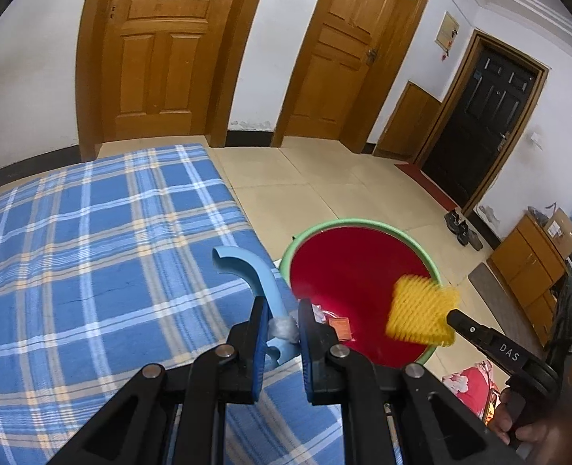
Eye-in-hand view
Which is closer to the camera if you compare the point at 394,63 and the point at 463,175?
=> The point at 394,63
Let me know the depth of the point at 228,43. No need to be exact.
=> Approximately 4 feet
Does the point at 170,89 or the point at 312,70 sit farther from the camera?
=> The point at 312,70
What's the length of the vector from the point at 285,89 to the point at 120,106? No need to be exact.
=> Approximately 4 feet
